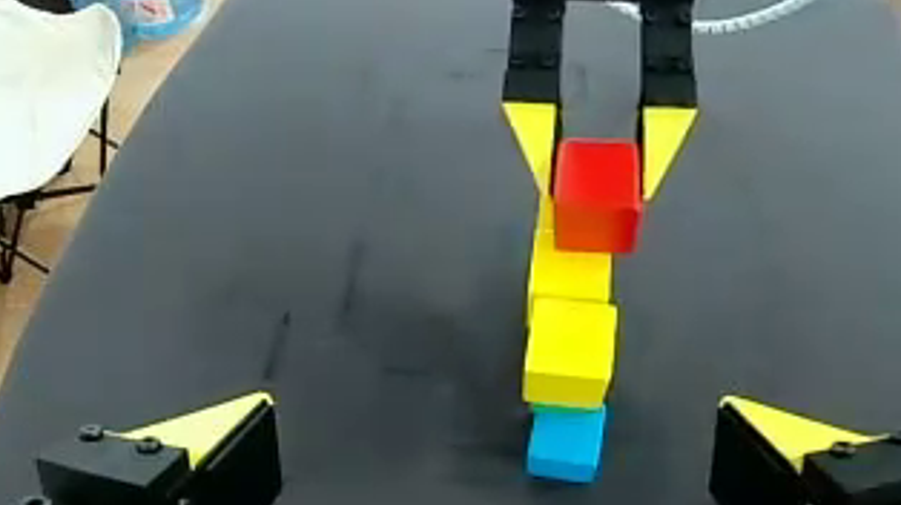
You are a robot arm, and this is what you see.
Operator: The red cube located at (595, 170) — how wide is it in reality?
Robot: Probably around 0.031 m.
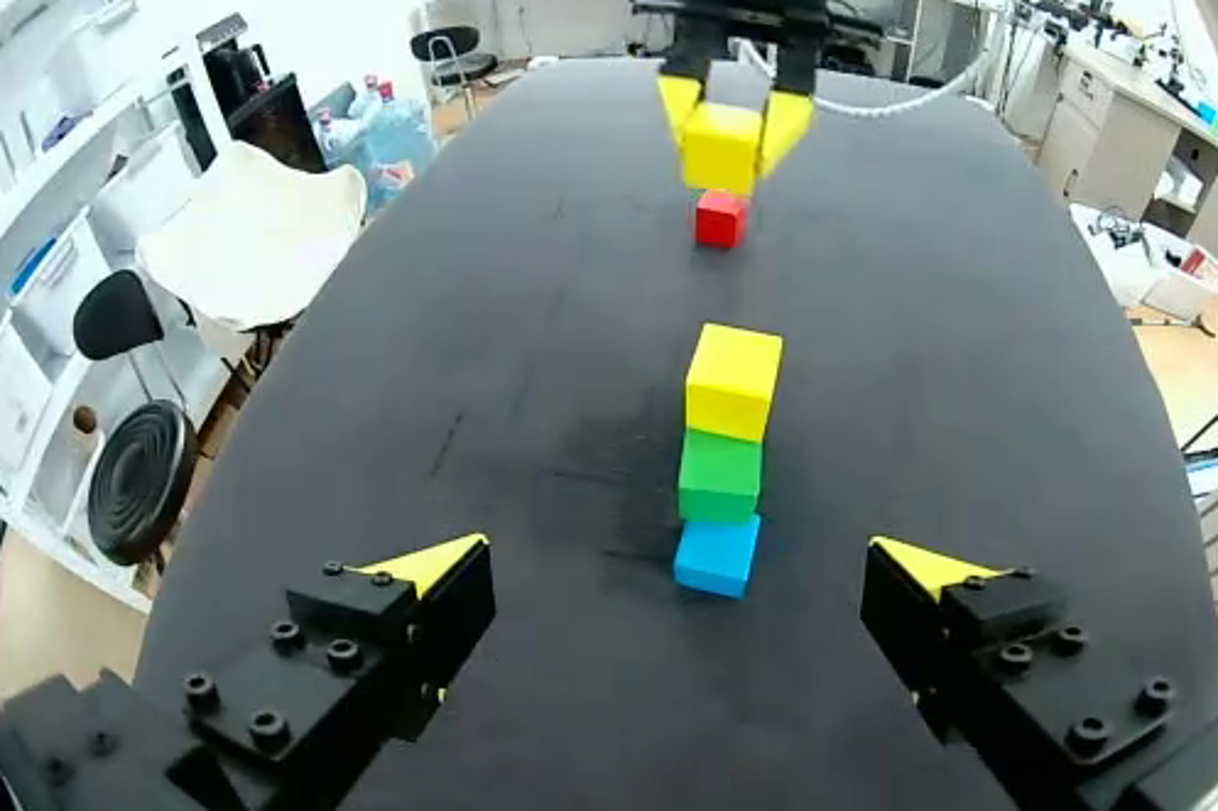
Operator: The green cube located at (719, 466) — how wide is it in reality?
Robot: Probably around 0.030 m.
